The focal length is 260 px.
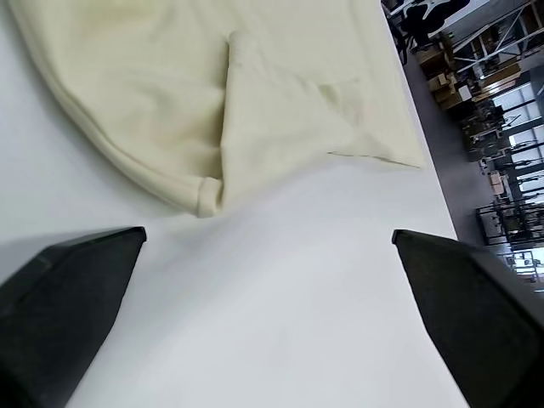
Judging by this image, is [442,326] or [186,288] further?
[186,288]

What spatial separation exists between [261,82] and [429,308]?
0.465ft

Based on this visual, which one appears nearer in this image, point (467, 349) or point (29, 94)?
point (467, 349)

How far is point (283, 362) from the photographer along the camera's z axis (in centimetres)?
13.9

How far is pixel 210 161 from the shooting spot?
0.113 metres

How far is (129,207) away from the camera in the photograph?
0.106 metres

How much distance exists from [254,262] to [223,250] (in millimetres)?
21

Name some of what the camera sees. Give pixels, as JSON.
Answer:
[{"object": "folded sleeve", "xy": [280, 111]}]

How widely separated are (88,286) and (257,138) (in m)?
0.096

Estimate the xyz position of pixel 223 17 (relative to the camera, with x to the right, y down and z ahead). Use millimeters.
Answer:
(-30, -125, 160)

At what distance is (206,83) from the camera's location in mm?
127

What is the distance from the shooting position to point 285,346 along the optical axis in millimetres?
143

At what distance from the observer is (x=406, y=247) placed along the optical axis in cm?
9.2

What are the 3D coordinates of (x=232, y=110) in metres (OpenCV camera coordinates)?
(-0.019, -0.052, 0.124)

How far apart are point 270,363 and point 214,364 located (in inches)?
1.29

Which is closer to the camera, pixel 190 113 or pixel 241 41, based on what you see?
pixel 190 113

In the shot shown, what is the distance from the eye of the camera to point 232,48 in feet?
0.483

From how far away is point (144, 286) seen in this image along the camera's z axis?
0.103 m
